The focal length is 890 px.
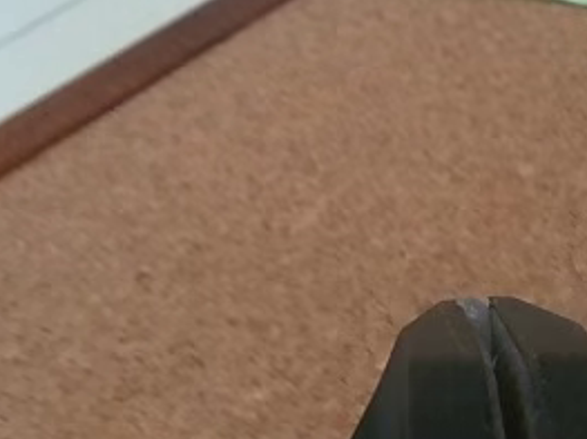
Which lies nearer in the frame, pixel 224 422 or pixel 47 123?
pixel 224 422

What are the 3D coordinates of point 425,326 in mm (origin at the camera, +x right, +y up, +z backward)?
(13, -11, -88)

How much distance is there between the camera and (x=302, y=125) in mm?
203

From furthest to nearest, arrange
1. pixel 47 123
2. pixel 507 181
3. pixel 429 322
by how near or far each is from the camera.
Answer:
pixel 47 123
pixel 507 181
pixel 429 322

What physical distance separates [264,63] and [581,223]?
0.317 ft

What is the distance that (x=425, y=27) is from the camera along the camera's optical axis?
22.0cm

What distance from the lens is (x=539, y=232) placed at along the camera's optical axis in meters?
0.163

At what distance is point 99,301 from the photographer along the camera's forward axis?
17.9 cm

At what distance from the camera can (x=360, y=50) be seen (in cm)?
22.0

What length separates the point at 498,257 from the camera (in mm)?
162

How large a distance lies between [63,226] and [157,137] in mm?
32

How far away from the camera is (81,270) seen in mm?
186

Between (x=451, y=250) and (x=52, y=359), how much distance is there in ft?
0.257

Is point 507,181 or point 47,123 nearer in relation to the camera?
point 507,181

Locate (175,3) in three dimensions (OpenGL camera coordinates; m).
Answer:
(-0.036, 0.068, -0.284)

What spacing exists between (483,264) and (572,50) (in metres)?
0.069

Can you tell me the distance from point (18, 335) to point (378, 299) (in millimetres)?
71

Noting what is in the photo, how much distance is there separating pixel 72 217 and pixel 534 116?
4.07 inches

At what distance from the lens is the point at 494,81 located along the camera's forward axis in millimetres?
199

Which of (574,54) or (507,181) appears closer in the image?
(507,181)

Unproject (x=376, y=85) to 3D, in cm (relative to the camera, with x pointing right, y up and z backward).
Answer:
(2.0, 3.2, -20.8)

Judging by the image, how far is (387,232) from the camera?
0.173m

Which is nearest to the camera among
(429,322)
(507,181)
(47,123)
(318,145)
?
(429,322)
